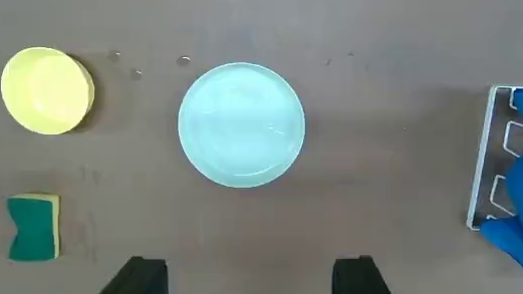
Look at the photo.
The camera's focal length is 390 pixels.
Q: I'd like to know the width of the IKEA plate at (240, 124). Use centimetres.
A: 18.5 centimetres
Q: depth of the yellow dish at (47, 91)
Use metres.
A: 0.563 metres
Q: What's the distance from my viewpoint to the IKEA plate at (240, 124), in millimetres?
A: 580 millimetres
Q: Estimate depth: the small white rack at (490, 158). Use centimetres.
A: 59.8 centimetres
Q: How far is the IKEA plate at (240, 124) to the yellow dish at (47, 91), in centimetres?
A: 28.5 centimetres
